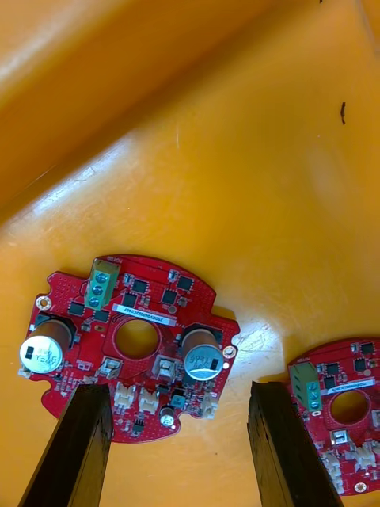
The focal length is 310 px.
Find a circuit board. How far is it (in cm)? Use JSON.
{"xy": [87, 318], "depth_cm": 13.3}
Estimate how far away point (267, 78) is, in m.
0.110
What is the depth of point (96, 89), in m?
0.112
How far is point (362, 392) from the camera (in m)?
0.153
